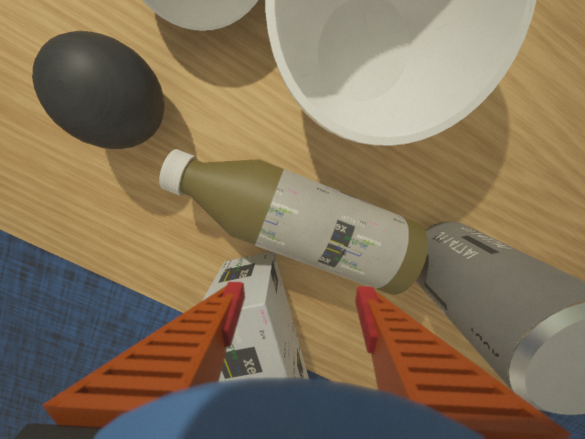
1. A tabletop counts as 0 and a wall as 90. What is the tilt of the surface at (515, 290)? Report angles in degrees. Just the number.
90
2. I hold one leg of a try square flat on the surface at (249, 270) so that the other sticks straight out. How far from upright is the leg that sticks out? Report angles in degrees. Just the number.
90
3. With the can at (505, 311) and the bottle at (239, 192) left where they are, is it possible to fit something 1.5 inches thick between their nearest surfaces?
No
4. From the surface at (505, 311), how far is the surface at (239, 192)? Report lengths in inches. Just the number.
6.1
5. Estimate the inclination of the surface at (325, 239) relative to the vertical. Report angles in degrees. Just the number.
87
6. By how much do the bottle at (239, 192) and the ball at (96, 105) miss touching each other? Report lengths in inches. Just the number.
0.7
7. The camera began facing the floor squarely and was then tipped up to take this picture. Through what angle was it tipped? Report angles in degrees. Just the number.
17
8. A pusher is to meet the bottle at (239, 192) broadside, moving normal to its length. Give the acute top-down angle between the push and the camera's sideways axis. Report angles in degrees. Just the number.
68
